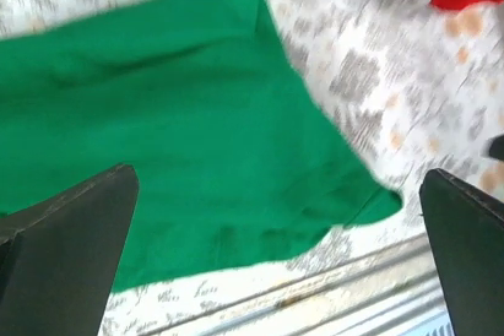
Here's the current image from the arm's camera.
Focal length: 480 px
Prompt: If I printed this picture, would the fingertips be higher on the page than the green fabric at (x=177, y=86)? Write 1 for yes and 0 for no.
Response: 0

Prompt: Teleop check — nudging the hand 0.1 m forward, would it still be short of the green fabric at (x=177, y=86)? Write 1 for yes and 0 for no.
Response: 1

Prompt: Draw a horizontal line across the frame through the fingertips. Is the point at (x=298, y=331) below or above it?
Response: below

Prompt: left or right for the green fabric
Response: left

